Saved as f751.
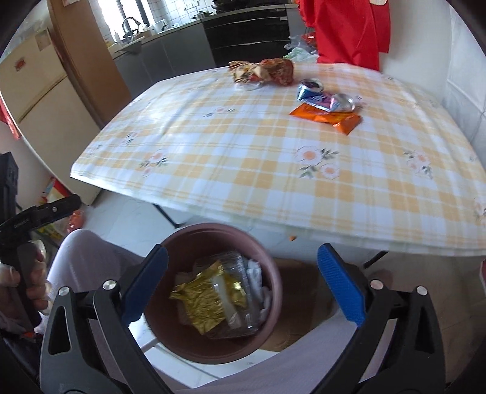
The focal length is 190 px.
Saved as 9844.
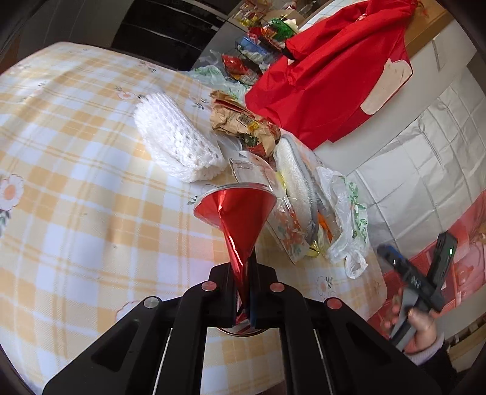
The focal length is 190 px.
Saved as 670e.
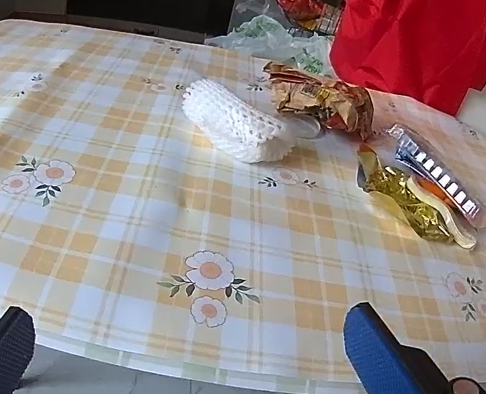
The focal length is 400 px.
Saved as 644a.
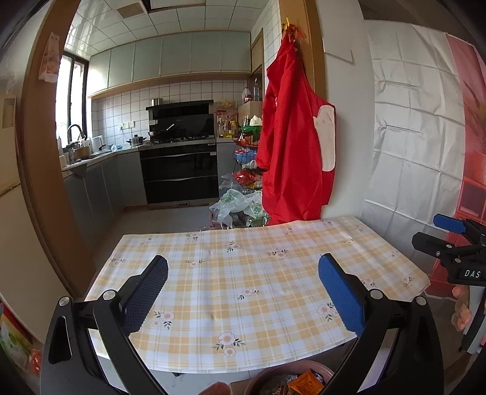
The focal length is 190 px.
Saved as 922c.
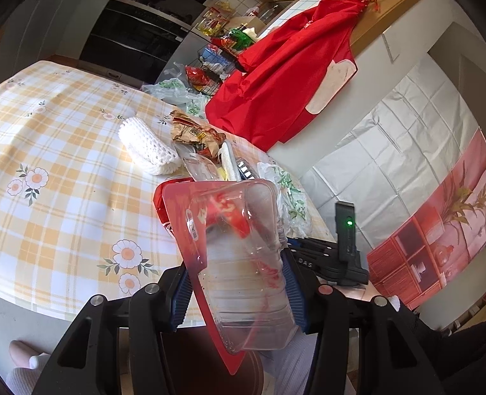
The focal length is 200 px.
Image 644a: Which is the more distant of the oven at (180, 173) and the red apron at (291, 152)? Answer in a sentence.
Of the oven at (180, 173) and the red apron at (291, 152), the more remote from the camera is the oven.

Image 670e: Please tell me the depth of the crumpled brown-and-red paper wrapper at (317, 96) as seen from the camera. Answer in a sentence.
The estimated depth of the crumpled brown-and-red paper wrapper at (317, 96) from the camera is 483 millimeters.

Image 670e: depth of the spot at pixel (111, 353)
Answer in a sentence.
The camera is separated from the spot at pixel (111, 353) by 236 millimeters.

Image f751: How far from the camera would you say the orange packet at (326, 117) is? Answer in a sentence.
The photo places the orange packet at (326, 117) at a depth of 281 millimeters.

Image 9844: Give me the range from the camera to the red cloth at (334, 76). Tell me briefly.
The depth of the red cloth at (334, 76) is 408 millimeters.

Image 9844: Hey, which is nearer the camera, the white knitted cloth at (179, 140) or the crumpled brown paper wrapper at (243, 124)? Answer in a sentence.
Of the crumpled brown paper wrapper at (243, 124) and the white knitted cloth at (179, 140), the one nearer the lens is the white knitted cloth.

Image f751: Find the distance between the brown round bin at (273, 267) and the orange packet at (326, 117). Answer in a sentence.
From the brown round bin at (273, 267) to the orange packet at (326, 117) it is 267 millimeters.

